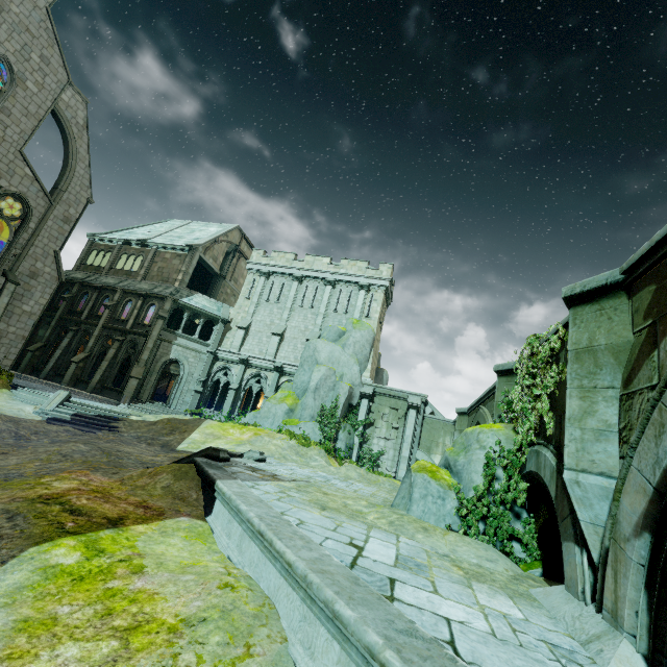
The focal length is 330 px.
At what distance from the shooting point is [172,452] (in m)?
15.7

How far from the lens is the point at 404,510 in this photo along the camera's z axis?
867 centimetres

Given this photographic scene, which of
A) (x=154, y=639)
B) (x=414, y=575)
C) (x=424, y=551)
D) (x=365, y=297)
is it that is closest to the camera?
(x=154, y=639)

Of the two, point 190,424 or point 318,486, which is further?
point 190,424

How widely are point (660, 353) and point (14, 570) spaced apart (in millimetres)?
8694

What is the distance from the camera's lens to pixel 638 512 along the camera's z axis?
3.79 m

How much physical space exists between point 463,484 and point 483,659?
5.81 m

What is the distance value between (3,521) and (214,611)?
4.26 metres

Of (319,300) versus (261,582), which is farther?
(319,300)

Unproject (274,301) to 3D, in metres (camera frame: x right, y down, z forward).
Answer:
(-5.38, -2.90, 30.45)

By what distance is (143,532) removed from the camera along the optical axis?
238 inches

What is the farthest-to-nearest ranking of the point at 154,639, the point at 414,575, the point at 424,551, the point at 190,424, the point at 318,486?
the point at 190,424 > the point at 318,486 > the point at 424,551 > the point at 414,575 > the point at 154,639

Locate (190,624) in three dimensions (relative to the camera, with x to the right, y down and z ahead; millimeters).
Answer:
(-1591, 3234, 3703)

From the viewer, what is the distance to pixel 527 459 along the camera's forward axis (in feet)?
24.8

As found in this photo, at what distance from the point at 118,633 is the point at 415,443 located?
71.4ft

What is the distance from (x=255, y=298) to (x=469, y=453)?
83.5 ft

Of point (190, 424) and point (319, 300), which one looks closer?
point (190, 424)

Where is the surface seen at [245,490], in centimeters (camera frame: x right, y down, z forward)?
(-190, 338, 719)

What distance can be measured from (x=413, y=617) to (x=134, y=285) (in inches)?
1321

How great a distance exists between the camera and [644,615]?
141 inches

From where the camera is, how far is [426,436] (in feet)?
77.6

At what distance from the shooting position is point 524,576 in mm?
6336

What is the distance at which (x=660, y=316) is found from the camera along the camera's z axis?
4.21 metres
